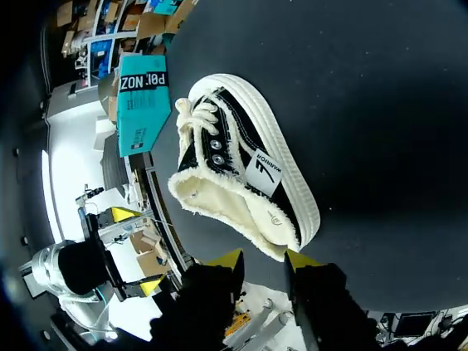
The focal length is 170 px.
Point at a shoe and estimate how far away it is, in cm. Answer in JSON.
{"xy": [239, 177], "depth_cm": 14.6}
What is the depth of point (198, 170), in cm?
13.4
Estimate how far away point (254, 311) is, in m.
2.20
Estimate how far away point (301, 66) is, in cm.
15.0
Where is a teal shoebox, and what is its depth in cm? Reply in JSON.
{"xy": [143, 101], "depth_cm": 33.4}
